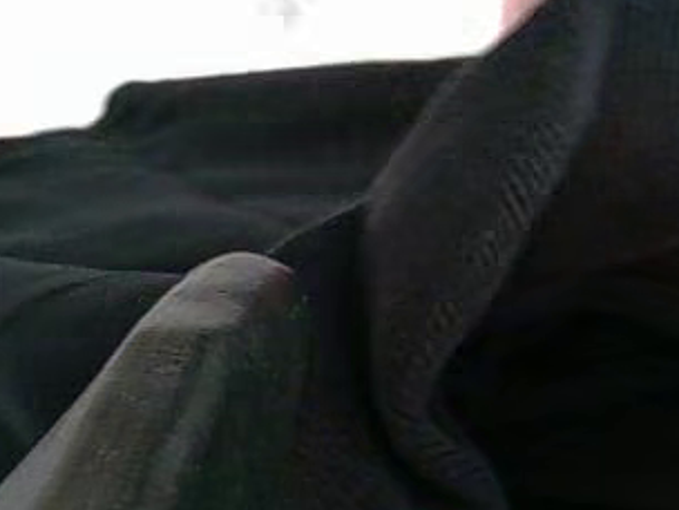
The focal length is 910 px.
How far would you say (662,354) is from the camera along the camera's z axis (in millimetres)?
110

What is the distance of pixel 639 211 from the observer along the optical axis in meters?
0.102

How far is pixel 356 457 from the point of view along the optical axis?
0.102m

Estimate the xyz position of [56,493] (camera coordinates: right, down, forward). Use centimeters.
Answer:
(-1.9, 1.6, 6.5)

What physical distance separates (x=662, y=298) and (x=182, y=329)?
58mm

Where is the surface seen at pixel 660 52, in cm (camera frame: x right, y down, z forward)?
(3.4, -2.2, 9.3)

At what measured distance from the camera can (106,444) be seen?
68 mm

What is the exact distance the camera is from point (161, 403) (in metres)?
0.071

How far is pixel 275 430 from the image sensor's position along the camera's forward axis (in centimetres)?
8.9

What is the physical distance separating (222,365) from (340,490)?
0.031 metres

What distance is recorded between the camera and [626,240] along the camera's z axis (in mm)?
104

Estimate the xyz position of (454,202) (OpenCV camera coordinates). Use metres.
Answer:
(0.012, -0.005, 0.093)

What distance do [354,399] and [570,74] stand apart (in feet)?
0.140

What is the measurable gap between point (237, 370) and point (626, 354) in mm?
57

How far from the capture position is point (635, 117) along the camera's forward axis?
0.097m

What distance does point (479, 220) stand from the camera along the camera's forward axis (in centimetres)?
9.1
